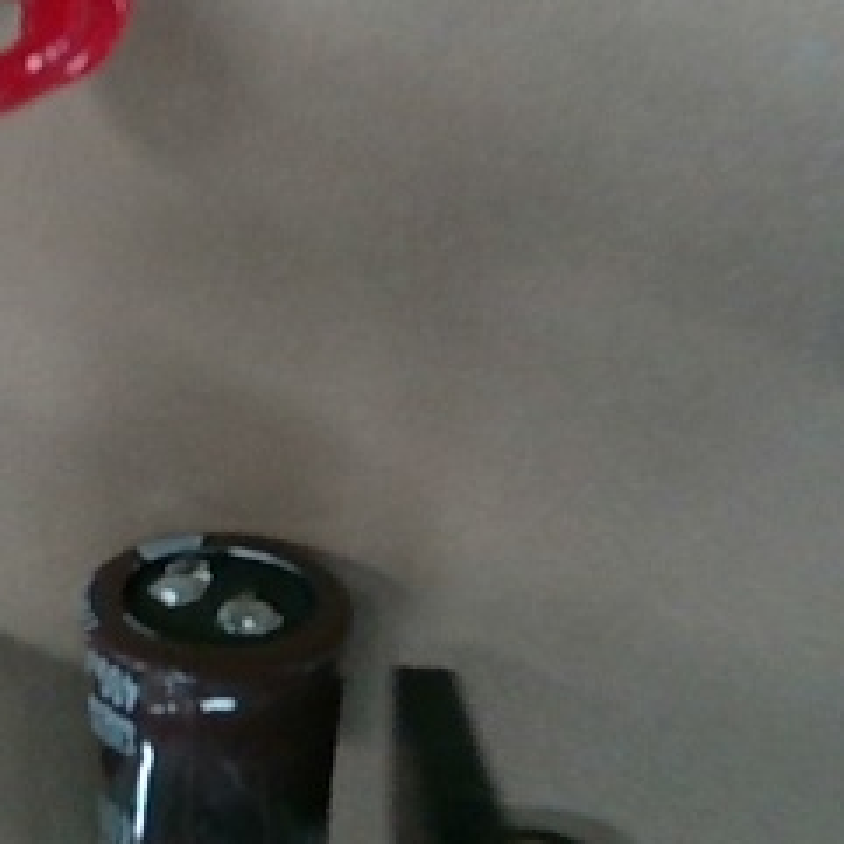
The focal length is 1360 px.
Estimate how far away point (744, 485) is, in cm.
15.5
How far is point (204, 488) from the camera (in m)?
0.16
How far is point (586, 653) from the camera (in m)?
0.16
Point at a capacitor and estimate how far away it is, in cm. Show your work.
Location: (208, 796)
Opposite edges: (101, 811), (329, 813)
Size in pixels = sqrt((329 - 101)**2 + (813 - 811)**2) = 228 px
True size ~ 2.4 cm
Depth = focal length * true size / size in pixels = 1360 * 2.4 / 228 = 14.3 cm
